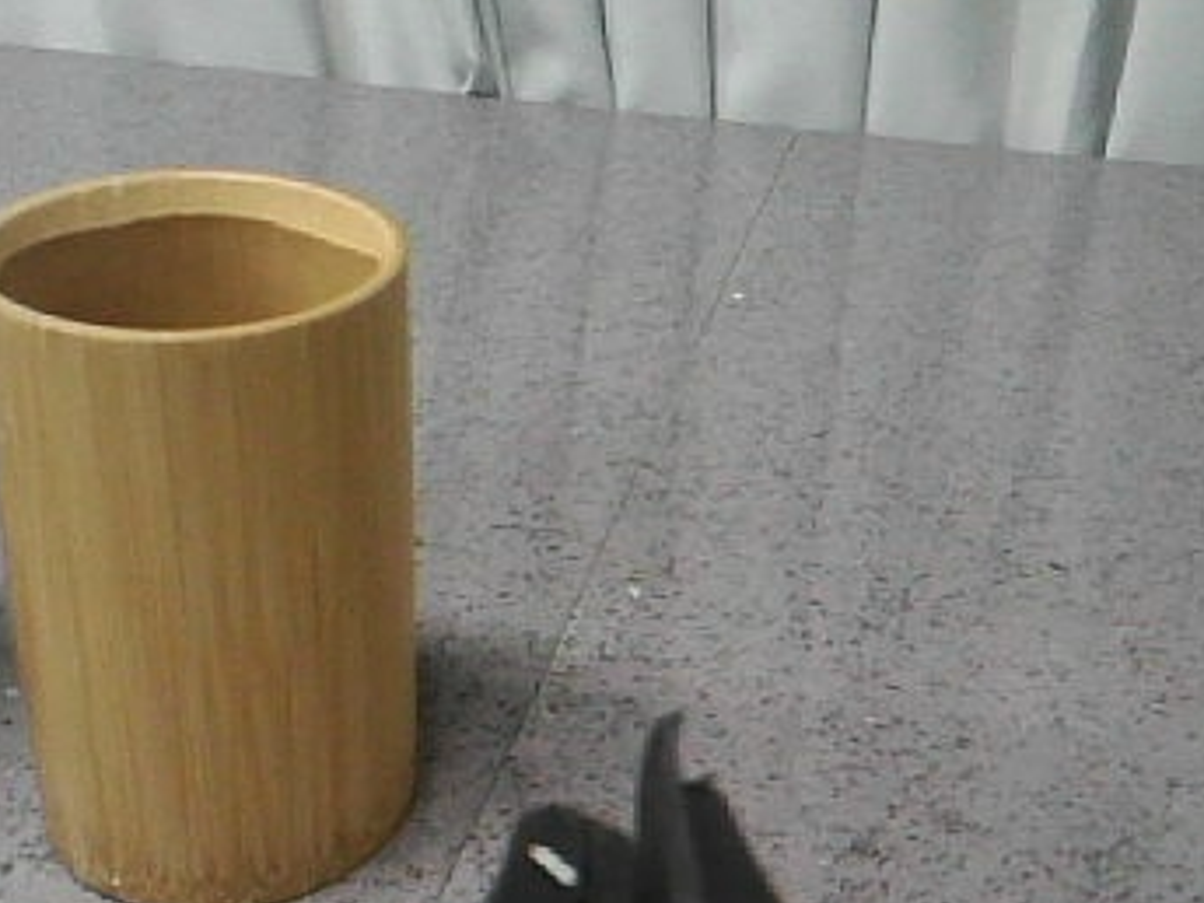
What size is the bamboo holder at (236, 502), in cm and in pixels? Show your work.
Physical size ≈ 15.1 cm
Edge pixels: (169, 172), (279, 899)
Apparent size = √((279 - 169)² + (899 - 172)²) = 735 px
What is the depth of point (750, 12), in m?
0.789
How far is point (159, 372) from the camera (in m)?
0.291
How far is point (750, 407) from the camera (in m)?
0.557
